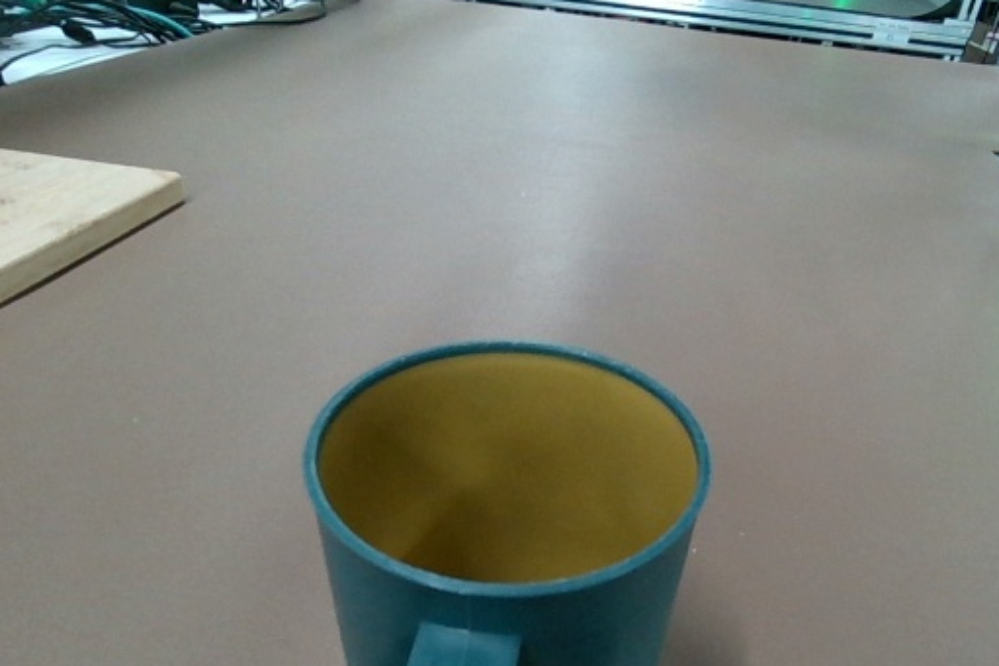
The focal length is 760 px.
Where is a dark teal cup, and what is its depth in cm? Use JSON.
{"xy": [509, 489], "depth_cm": 20.0}
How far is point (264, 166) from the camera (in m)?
0.565
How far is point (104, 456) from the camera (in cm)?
28.8
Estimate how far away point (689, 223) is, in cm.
53.6
